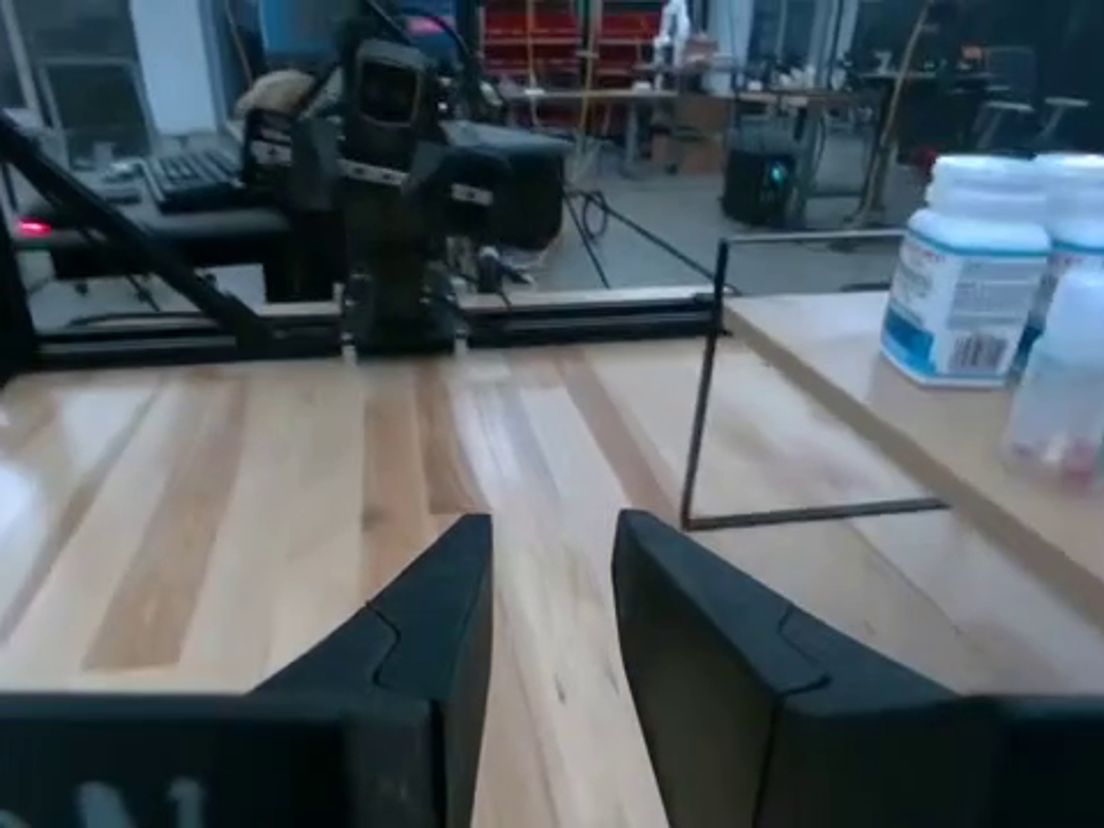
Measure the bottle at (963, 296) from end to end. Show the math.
True span ≈ 9.6 cm
Edges: (940, 383), (1000, 158)
Apparent span = √((1000 − 940)² + (383 − 158)²) = 233 px
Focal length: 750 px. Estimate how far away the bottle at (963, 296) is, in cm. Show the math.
Distance = focal length × true span ÷ apparent span = 750 × 9.6 ÷ 233 = 30.9 cm
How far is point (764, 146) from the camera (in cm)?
424.6
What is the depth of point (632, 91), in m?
4.215
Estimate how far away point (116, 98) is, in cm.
370.9
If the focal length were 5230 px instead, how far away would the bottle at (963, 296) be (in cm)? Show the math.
Distance = focal length × true span ÷ apparent span = 5230 × 9.6 ÷ 233 = 215.5 cm
